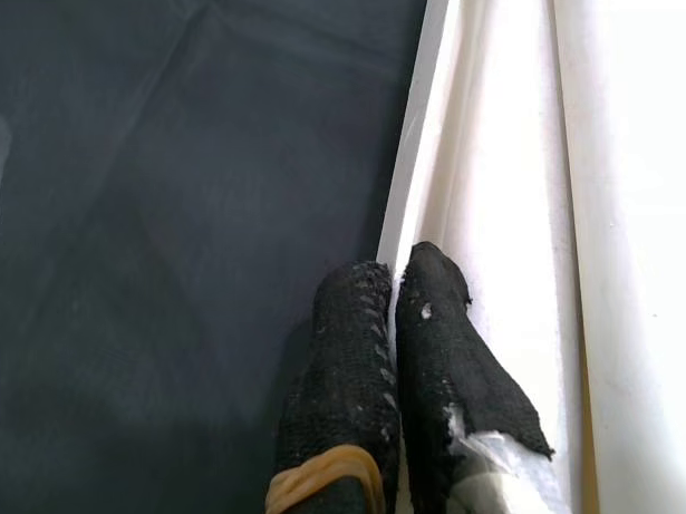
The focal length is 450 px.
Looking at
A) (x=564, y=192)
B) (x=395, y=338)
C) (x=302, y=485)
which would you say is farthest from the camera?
(x=564, y=192)

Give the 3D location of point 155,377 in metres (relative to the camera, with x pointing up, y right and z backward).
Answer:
(-0.034, -0.052, -0.124)

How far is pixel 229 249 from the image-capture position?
138mm

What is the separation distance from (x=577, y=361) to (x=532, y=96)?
0.235 feet

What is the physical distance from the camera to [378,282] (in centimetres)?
7.7

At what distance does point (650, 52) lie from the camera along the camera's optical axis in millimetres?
127

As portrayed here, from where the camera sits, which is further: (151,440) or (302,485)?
(151,440)

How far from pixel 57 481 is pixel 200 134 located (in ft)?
0.353

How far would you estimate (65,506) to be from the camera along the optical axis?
113 millimetres

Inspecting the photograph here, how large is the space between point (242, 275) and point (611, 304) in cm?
9.8

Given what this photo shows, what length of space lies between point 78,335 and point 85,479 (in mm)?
38

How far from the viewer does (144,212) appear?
138mm

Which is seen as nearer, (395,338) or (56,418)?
(395,338)

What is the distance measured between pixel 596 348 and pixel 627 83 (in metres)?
0.078

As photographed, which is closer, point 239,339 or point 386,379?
point 386,379

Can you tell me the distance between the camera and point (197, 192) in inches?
5.61

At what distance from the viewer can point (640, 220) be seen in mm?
109

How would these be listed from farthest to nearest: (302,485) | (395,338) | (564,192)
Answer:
(564,192)
(395,338)
(302,485)

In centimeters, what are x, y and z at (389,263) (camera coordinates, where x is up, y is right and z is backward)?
(-0.1, 1.0, -9.3)

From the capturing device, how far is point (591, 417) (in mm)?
94

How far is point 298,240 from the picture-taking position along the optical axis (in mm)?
142

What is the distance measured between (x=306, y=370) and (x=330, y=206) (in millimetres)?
88

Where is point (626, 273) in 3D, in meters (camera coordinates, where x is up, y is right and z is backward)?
(-0.004, 0.065, -0.102)
